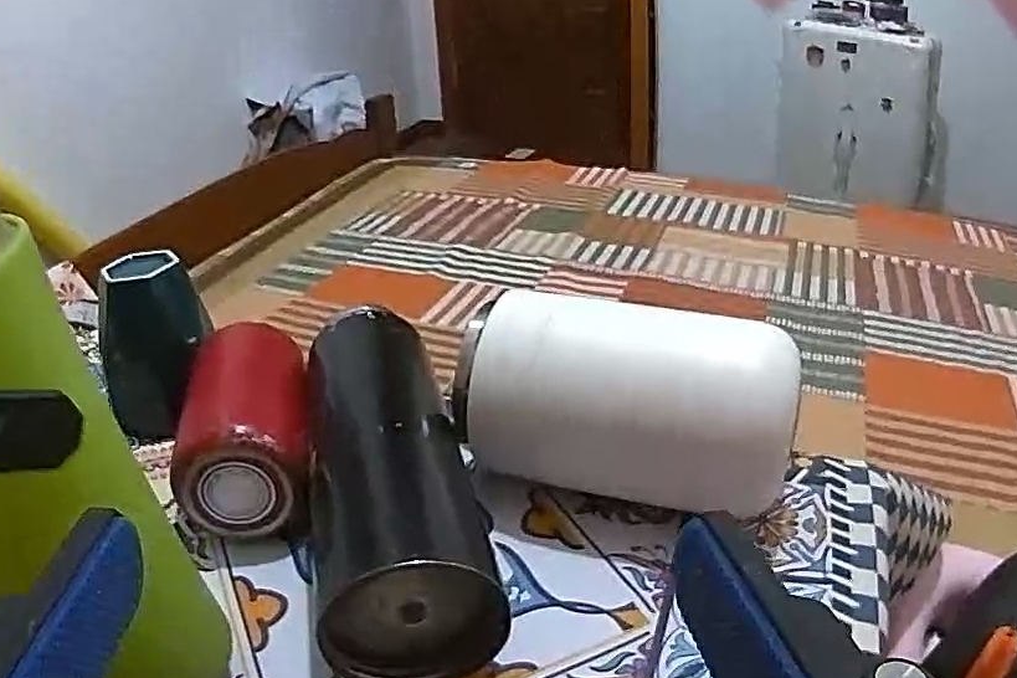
**What's the red cup located at (242, 429)'s width in centimeters? Roughly is fine. Digits only.**
6

**What distance separates the patchwork cloth located at (954, 355) from the camera in centimeters? Roughly is fine. Digits only.**
72

